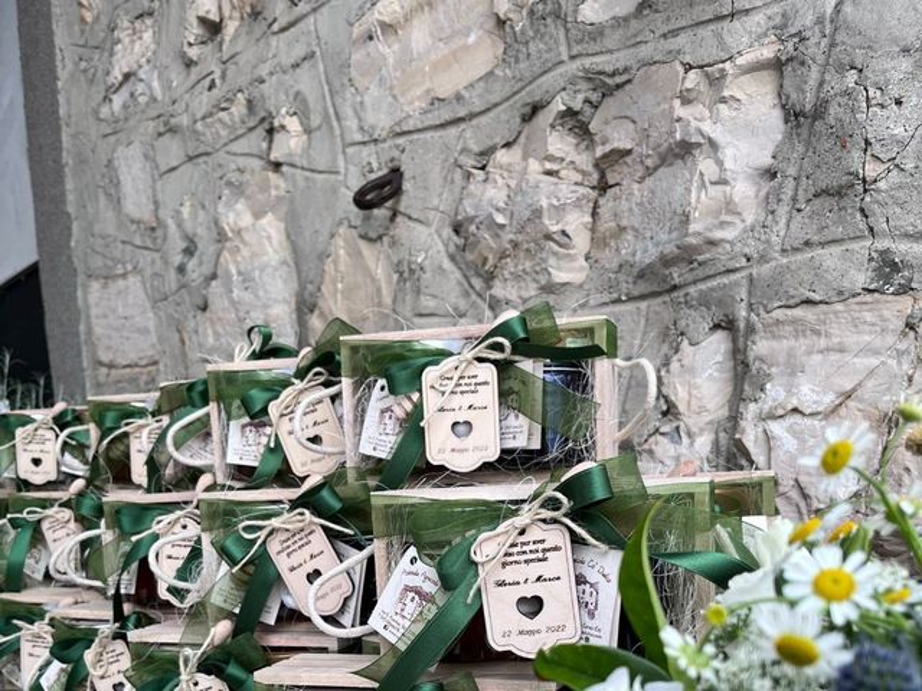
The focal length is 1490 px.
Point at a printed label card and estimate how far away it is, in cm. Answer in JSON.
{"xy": [530, 590], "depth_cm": 71.9}
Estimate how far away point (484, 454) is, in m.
0.782
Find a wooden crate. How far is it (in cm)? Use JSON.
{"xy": [470, 334], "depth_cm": 80.5}
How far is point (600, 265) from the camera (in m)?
1.015
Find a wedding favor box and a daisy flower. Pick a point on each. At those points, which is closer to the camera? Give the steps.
Wedding favor box: at (479, 398), depth: about 78.3 cm
Daisy flower: at (800, 639), depth: about 50.8 cm
Comparison: 50.8 < 78.3
Answer: daisy flower
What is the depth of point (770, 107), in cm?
91.2
